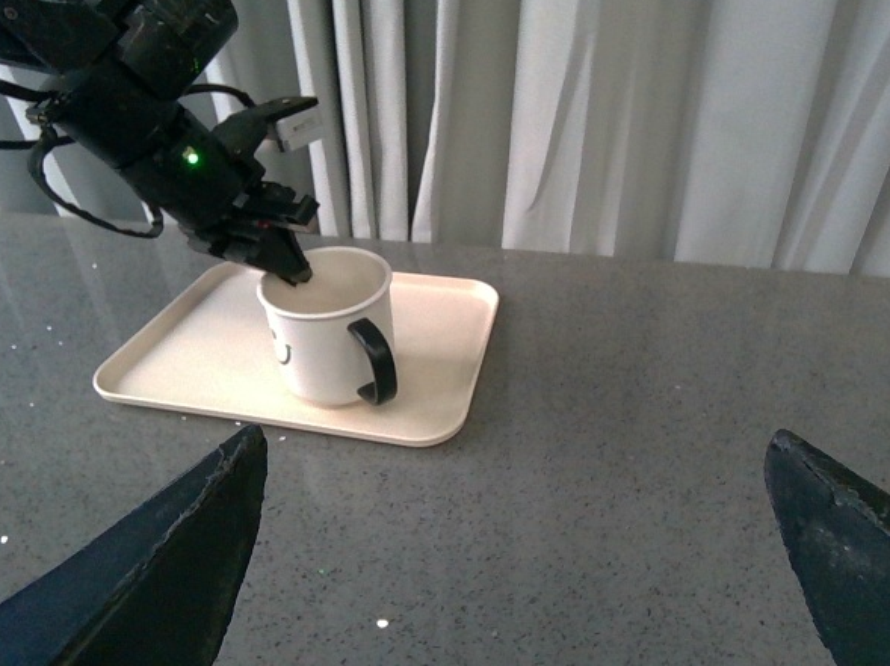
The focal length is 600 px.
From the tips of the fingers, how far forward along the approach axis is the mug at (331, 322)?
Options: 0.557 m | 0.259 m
0.259 m
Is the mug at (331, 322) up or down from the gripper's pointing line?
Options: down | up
down
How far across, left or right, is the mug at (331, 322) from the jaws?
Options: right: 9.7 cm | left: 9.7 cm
left: 9.7 cm
